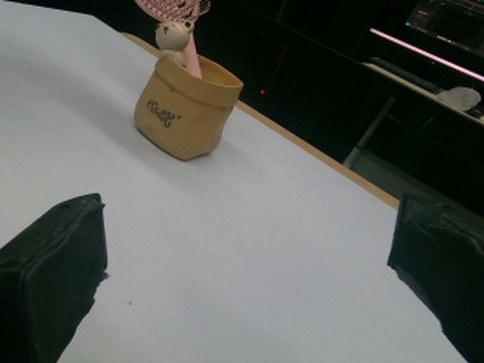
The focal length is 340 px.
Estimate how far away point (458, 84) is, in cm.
137.3
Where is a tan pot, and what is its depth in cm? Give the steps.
Position in the image: (185, 105)
Edge pixels: (146, 86), (223, 123)
Span in pixels = √((223 − 146)² + (123 − 86)²) = 85 px
Physical span ≈ 7.5 cm
Depth = focal length × physical span ÷ span in pixels = 340 × 7.5 ÷ 85 = 30.0 cm
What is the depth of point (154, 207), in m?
0.241
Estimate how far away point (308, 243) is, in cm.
27.7
